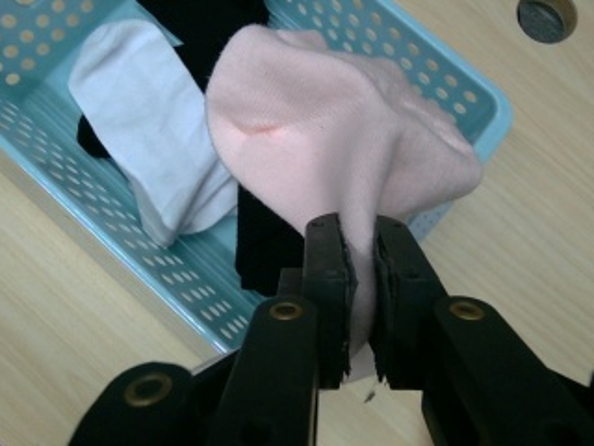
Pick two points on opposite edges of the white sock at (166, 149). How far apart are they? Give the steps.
Physical size ≈ 17.5 cm
Opposite edges: (101, 26), (208, 226)
Apparent size = √((208 - 101)² + (226 - 26)²) = 227 px
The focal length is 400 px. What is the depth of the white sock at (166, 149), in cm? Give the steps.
Depth = focal length × physical size / apparent size = 400 × 17.5 / 227 = 30.8 cm
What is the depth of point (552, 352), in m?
0.29
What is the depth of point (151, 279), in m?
0.21
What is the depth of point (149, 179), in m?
0.28
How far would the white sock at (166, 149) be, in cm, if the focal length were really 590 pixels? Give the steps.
Depth = focal length × physical size / apparent size = 590 × 17.5 / 227 = 45.5 cm
